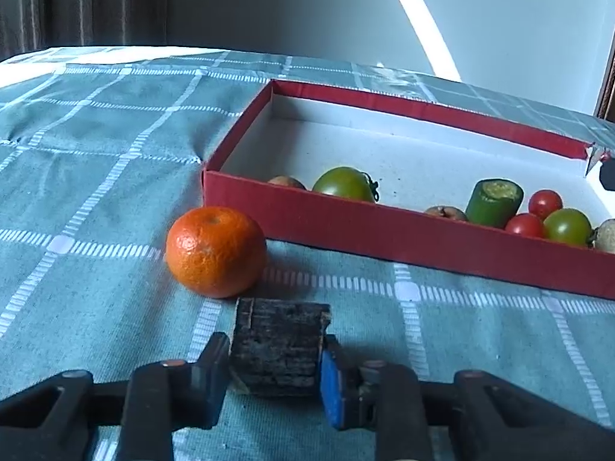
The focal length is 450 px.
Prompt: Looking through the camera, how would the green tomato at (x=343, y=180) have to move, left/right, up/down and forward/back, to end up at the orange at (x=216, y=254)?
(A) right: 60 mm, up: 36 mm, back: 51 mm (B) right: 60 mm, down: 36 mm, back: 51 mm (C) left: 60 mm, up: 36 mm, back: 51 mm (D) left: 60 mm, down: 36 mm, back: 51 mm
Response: (D)

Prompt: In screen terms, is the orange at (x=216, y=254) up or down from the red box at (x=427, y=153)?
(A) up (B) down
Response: (B)

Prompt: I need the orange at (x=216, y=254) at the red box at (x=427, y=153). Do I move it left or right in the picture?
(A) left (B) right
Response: (B)

